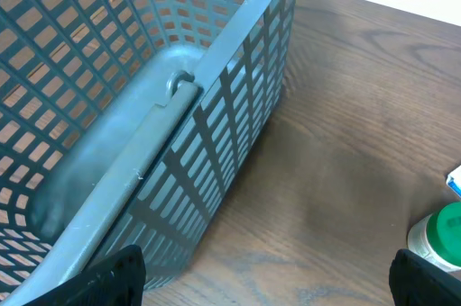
sideways move to the green-lidded jar seen at (456, 238) (centimeters) ... 19.4 right
the green-lidded jar seen at (456, 238) forward separation from the gripper tips along the approach axis (centimeters) ... 16.4
